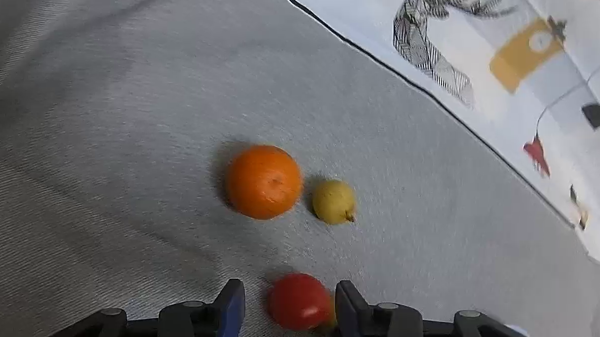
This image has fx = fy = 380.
- Can you confirm whether the small yellow lemon is wider than 2 inches? Answer in JSON.
- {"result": false}
- In the wrist camera image, does the red fruit @ (300, 303) need to be moved right or left to be at the grey cloth @ (85, 74)? Answer in JSON.
- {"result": "left"}
- The small yellow lemon is where the grey cloth @ (85, 74) has to end up. Which way does it move, left or right? Answer in JSON.
- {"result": "right"}
